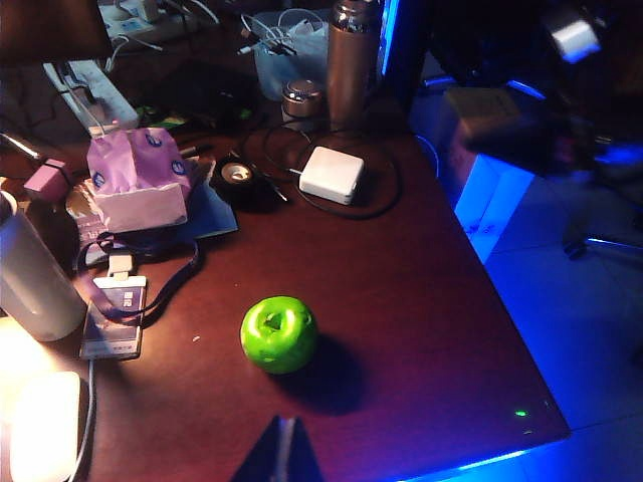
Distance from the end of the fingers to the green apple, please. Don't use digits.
Thirty-eight centimetres
